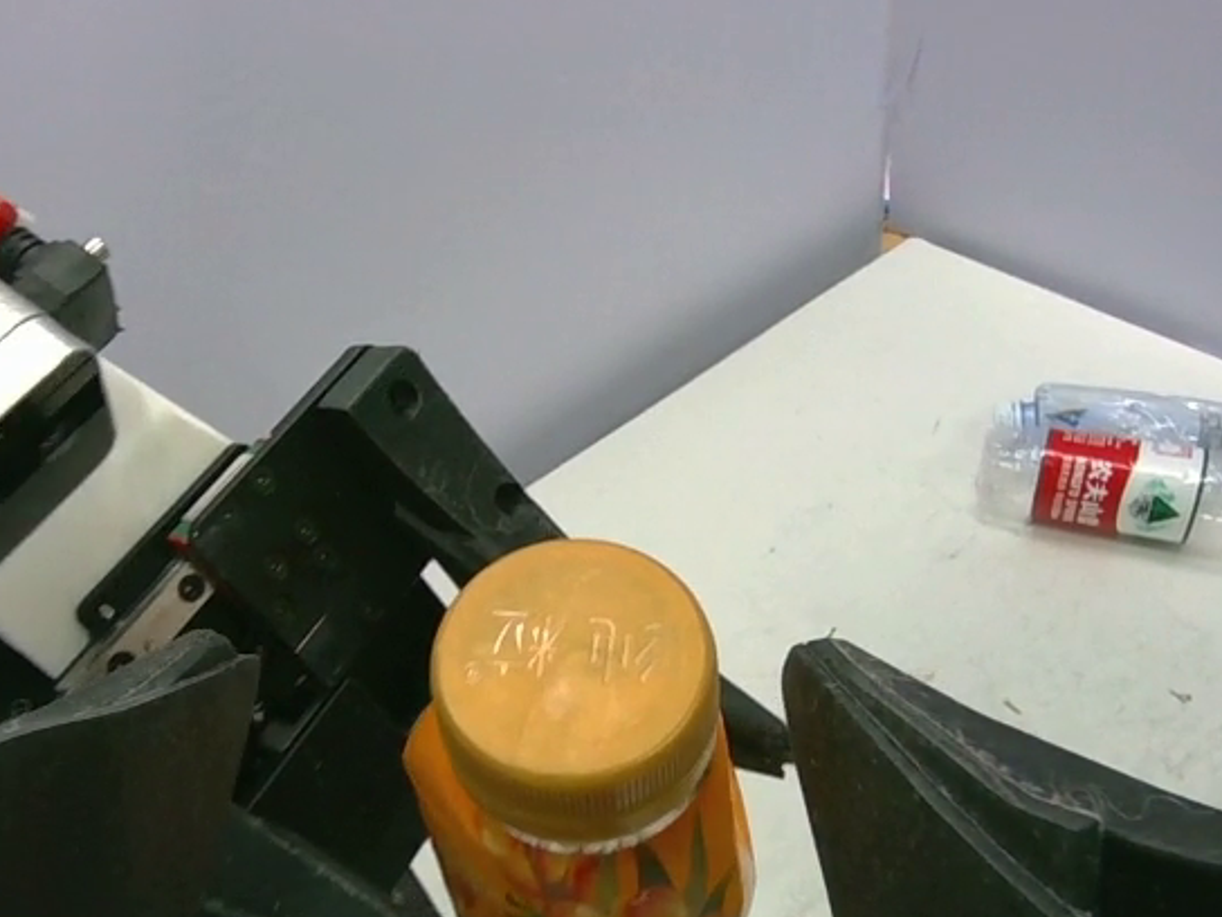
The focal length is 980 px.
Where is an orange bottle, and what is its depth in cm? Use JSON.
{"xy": [571, 767], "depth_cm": 12.1}
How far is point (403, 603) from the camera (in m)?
0.22
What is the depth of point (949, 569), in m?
0.67
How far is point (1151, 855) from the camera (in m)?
0.07
